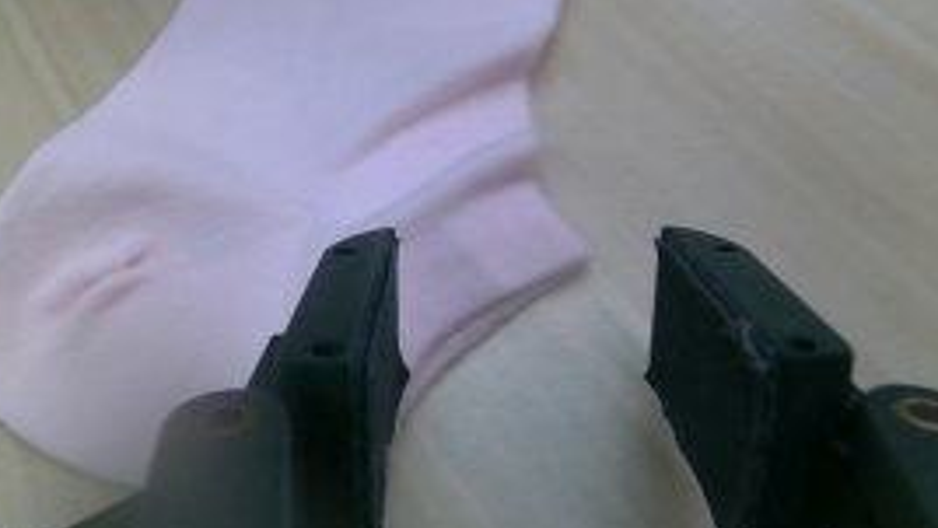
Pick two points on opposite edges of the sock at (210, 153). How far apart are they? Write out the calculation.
True size ≈ 9.7 cm
Edge pixels: (33, 153), (533, 153)
Size in the image = 533 - 33 = 500 px
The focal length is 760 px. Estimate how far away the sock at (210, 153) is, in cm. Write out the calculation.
Depth = focal length · true size / size in the image = 760 · 9.7 / 500 = 14.7 cm
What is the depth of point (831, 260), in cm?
12.6
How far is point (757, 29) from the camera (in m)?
0.152
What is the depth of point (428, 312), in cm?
12.5
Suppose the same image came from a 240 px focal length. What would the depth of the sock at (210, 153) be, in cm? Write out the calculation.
Depth = focal length · true size / size in the image = 240 · 9.7 / 500 = 4.7 cm
